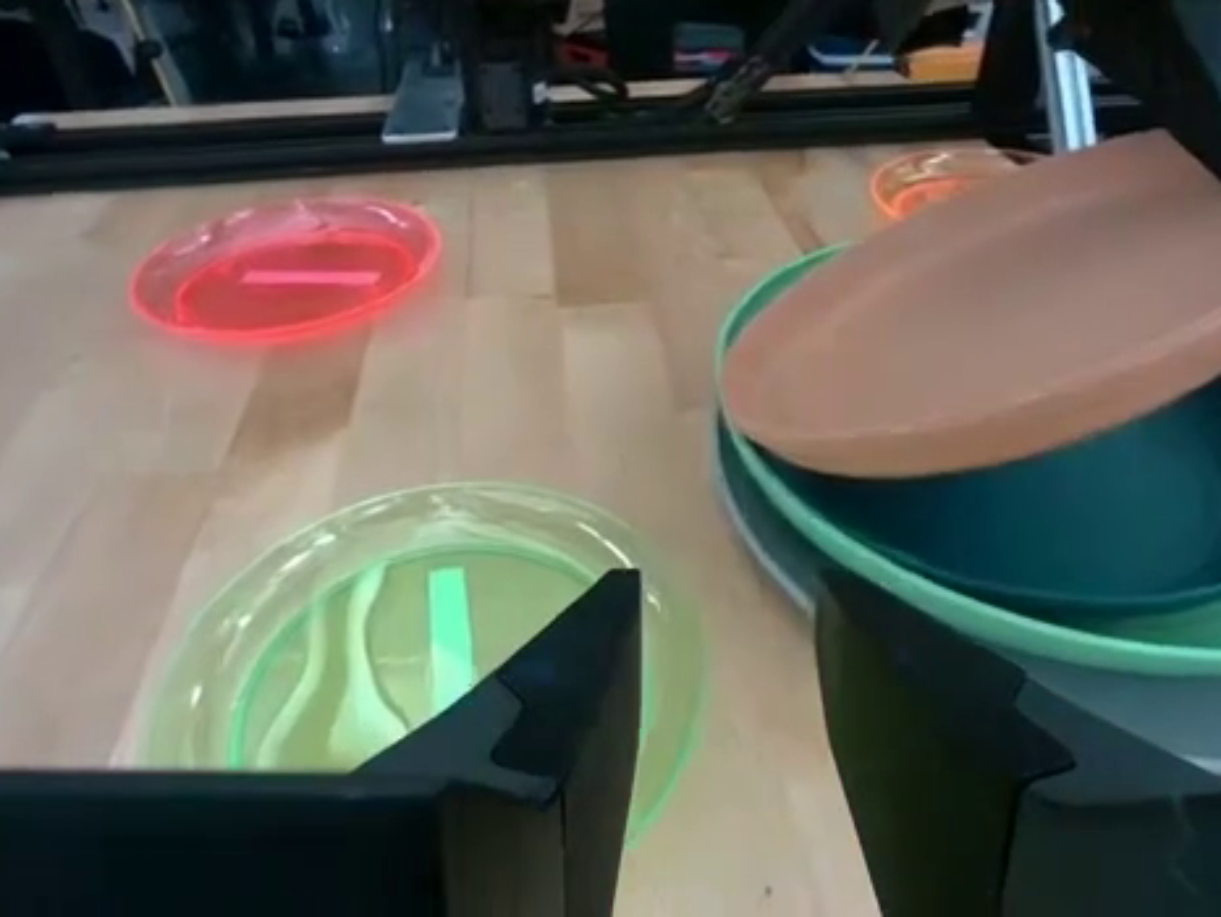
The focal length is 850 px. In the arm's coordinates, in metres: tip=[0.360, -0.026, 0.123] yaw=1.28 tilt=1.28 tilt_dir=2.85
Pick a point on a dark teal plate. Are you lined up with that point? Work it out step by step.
Dark teal plate: pixel (1112, 509)
Where the gripper would land if it went straight down: below the picture
Error right in the picture ≈ 0.155 m
Error up in the picture ≈ 0.153 m
Picture right, in the arm's axes = (cos(yaw), sin(yaw)) = (cos(1.28), sin(1.28)) = (0.287, 0.958)
Picture up, in the arm's axes = (-sin(yaw), cos(yaw)) = (-0.958, 0.287)
Move = error right · picture right + error up · picture up = 0.155 · (0.287, 0.958) + 0.153 · (-0.958, 0.287) = (-0.102, 0.192) m
Target = tip + move = (0.360, -0.026) + (-0.102, 0.192) = (0.258, 0.166) m
Distance to move = √((-0.102)² + 0.192²) = 0.217 m
Lined up (within 0.02 m)? 0.217 ≥ 0.02, so no
